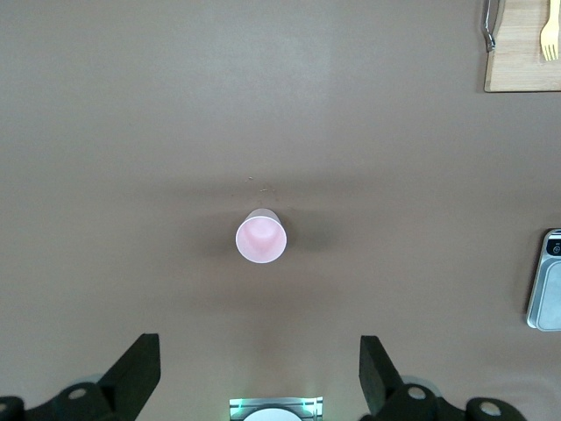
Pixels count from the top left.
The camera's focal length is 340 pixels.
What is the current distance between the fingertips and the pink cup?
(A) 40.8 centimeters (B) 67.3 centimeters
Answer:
(A)
